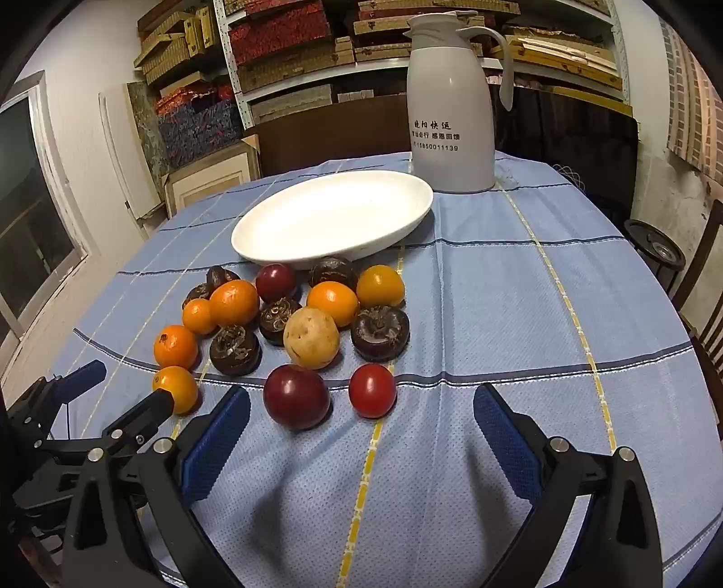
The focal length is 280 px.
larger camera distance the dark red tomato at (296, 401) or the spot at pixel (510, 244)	the spot at pixel (510, 244)
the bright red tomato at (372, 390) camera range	15.1 centimetres
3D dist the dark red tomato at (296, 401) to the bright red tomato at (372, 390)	4.3 centimetres
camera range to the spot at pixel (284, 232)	35.6 centimetres
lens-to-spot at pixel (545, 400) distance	14.3 centimetres
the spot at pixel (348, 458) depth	14.2 centimetres
